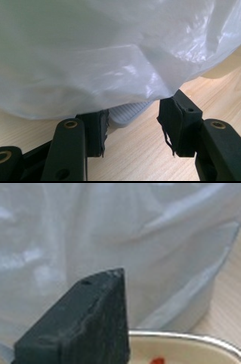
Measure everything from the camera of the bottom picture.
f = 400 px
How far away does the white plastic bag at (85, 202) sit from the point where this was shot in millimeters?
220
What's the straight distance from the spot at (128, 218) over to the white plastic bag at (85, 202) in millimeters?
25
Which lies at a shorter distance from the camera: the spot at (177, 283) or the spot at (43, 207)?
spot at (43, 207)
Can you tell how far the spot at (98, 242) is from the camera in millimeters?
235
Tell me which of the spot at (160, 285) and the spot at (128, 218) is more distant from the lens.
spot at (160, 285)
